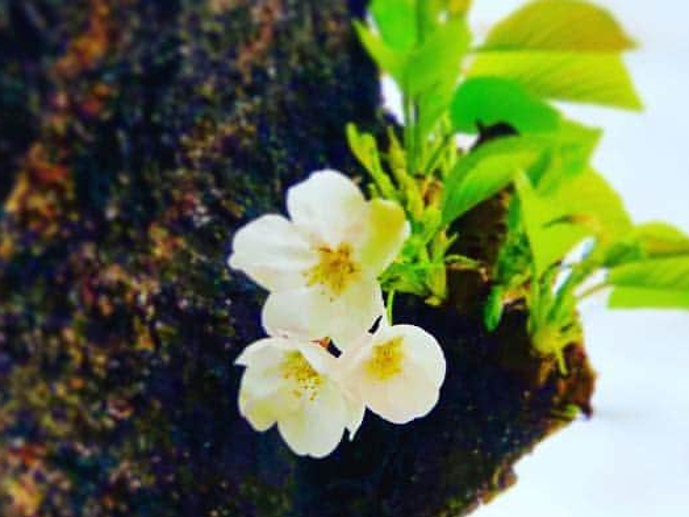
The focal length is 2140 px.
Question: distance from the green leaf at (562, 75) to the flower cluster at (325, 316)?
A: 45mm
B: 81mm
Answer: B

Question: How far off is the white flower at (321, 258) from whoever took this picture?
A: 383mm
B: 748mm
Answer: A

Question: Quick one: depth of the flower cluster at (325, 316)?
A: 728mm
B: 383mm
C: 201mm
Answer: B

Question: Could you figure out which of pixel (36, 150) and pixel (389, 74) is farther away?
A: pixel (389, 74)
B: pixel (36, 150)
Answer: A

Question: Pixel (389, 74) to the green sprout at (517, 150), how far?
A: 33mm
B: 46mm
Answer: A

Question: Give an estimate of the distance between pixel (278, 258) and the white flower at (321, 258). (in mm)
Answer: 8mm

